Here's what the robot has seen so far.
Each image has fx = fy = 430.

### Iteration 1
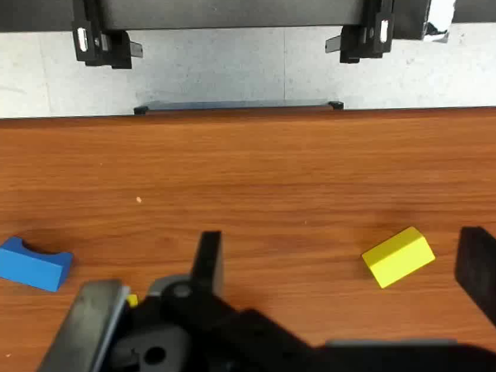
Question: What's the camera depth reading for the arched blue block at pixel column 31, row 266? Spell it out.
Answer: forty-one centimetres

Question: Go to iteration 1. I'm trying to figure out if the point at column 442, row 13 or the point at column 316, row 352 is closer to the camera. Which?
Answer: the point at column 316, row 352


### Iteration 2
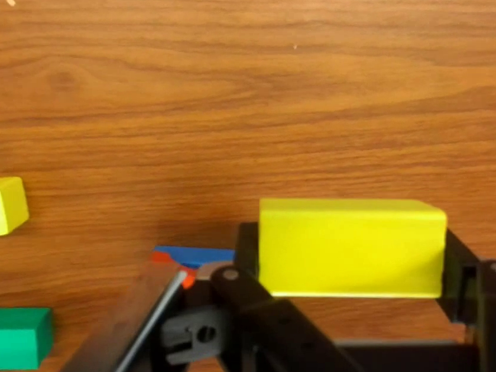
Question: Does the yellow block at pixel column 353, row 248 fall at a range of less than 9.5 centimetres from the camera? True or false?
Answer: false

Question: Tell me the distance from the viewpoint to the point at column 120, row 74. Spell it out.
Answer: twenty-seven centimetres


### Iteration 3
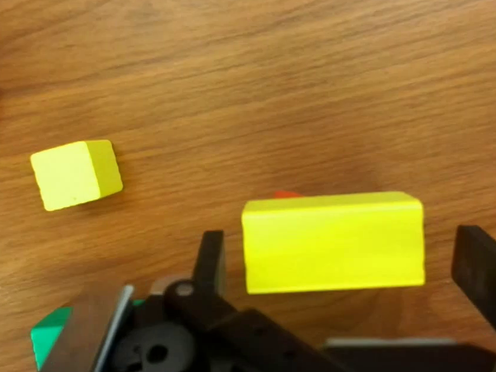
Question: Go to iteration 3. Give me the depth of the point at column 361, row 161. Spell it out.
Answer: twenty-three centimetres

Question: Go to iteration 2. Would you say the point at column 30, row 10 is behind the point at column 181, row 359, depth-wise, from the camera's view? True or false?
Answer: true

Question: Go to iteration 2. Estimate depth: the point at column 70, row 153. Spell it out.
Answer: twenty-eight centimetres

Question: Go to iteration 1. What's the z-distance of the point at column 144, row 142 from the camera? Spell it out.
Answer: forty-two centimetres

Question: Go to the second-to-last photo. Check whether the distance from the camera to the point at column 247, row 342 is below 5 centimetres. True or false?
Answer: false

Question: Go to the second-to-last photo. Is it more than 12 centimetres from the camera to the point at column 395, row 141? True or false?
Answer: true

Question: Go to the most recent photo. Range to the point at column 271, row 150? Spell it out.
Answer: twenty-three centimetres

